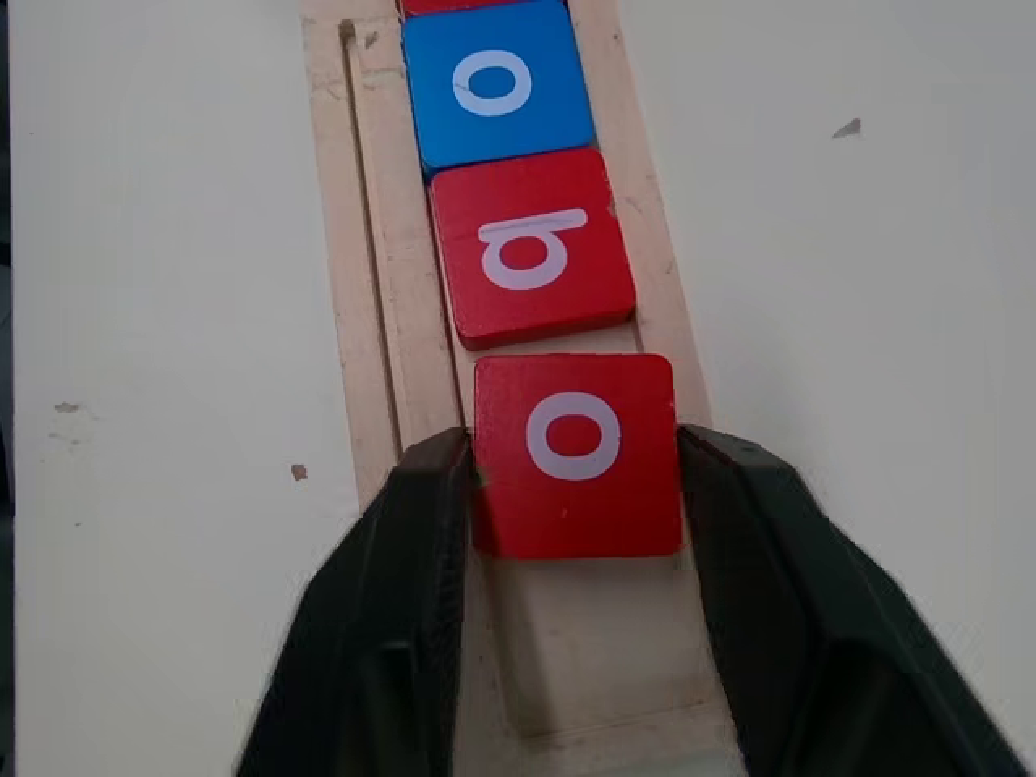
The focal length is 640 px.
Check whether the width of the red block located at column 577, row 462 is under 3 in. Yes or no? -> Yes
